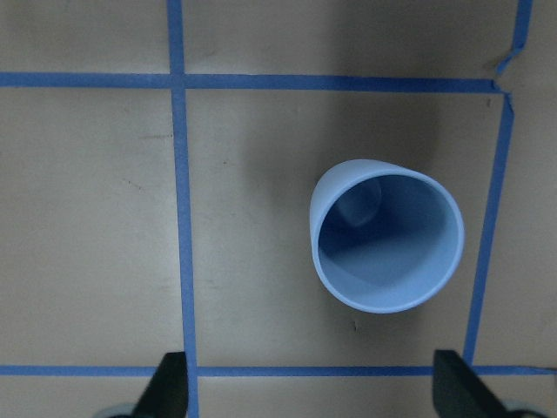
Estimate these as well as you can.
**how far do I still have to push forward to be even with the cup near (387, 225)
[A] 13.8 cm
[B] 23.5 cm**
A

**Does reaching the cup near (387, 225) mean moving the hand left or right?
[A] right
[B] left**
A

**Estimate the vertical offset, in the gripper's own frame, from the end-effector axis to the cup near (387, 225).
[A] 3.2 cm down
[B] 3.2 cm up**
B

